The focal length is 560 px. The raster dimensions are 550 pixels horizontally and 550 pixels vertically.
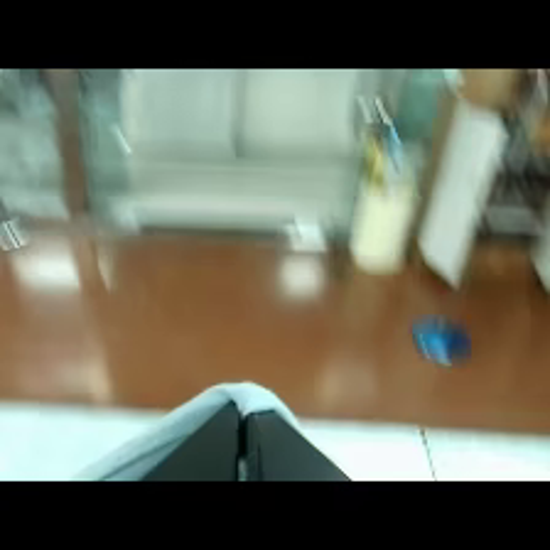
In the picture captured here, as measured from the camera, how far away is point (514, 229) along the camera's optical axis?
3.695 feet

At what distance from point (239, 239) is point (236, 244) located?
2.0 cm

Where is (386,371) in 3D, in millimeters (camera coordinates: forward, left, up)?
(817, -215, -94)

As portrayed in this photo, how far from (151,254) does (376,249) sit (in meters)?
0.423

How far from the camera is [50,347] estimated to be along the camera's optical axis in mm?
831

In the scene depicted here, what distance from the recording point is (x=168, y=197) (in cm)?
115.8

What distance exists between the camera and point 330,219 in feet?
3.838

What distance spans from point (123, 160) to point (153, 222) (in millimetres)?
138

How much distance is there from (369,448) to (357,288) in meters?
0.368

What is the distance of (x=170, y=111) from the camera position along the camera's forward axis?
107.8cm

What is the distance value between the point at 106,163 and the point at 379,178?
21.13 inches

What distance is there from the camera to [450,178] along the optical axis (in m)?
0.905

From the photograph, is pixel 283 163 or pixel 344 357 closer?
pixel 344 357

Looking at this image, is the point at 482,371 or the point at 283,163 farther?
the point at 283,163

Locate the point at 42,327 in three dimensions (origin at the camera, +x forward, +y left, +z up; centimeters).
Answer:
(86.9, 30.2, -3.2)

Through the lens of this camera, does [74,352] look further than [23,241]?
No

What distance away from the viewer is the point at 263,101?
1054 mm

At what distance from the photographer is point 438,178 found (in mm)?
943

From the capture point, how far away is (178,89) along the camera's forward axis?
1.050 meters

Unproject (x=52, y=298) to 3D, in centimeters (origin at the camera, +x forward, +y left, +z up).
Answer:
(93.5, 30.9, 1.5)

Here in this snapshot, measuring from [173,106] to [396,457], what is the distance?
0.755 m
